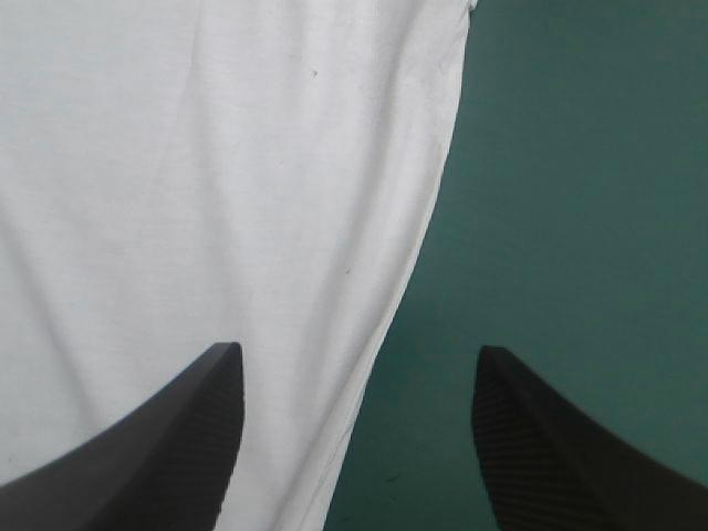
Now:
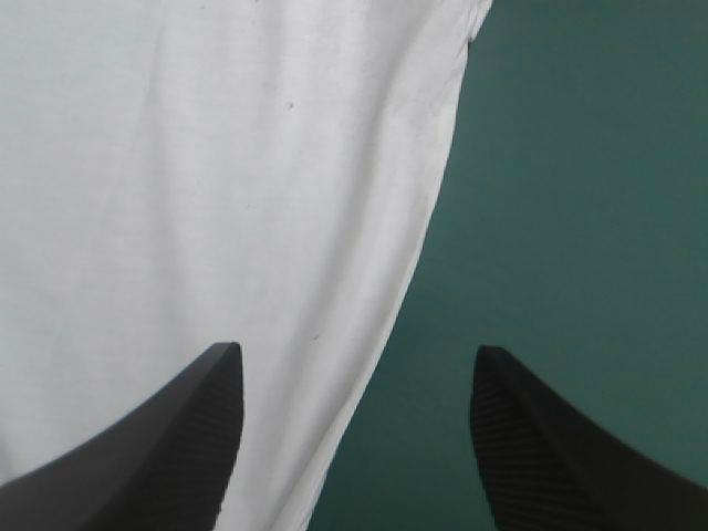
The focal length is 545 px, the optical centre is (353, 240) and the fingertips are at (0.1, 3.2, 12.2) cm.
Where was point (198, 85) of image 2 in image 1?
[233, 60]
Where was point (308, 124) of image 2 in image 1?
[330, 88]
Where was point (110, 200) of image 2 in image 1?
[161, 162]
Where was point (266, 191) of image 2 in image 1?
[296, 149]
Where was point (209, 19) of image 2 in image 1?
[241, 3]
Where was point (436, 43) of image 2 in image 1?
[440, 10]
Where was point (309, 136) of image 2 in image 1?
[332, 99]
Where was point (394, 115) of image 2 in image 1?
[406, 74]
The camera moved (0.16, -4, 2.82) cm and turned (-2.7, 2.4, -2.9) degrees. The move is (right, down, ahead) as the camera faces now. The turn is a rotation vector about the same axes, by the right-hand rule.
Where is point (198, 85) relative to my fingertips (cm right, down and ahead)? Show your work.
In image 1: (233, 60)
Lens distortion: small
Without the rotation = (233, 60) rotated by (2.7, -2.4, 2.9) degrees = (217, 22)
Parallax in y = 22 − 85 = -63 px
Pixels from centre = 22 − 240 = -218 px
Depth = (focal length × move down − pixels from centre × move ahead) ÷ parallax = (545 × (-4) − (-218) × 2.82) ÷ (-63) = (-2180 − (-614.76)) ÷ (-63) = -1565.24 ÷ (-63) = 24.8 cm
Right of the camera = (x − centre x) × depth ÷ focal length = (198 − 353) × 24.8 ÷ 545 = -7.1 cm
Down from the camera = (y − centre y) × depth ÷ focal length = (85 − 240) × 24.8 ÷ 545 = -7.1 cm
Offset = (right, down, depth) − fingertips = (-7.1, -7.1, 24.8) − (0.1, 3.2, 12.2) = (-7.2, -10.3, 12.6) cm
Between the fingers? no
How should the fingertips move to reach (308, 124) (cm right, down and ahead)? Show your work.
In image 1: (330, 88)
Lens distortion: small
Without the rotation = (330, 88) rotated by (2.7, -2.4, 2.9) degrees = (315, 58)
Parallax in y = 58 − 124 = -66 px
Pixels from centre = 58 − 240 = -182 px
Depth = (focal length × move down − pixels from centre × move ahead) ÷ parallax = (545 × (-4) − (-182) × 2.82) ÷ (-66) = (-2180 − (-513.24)) ÷ (-66) = -1666.76 ÷ (-66) = 25.3 cm
Right of the camera = (x − centre x) × depth ÷ focal length = (308 − 353) × 25.3 ÷ 545 = -2.1 cm
Down from the camera = (y − centre y) × depth ÷ focal length = (124 − 240) × 25.3 ÷ 545 = -5.4 cm
Offset = (right, down, depth) − fingertips = (-2.1, -5.4, 25.3) − (0.1, 3.2, 12.2) = (-2.2, -8.6, 13.1) cm
Between the fingers? no
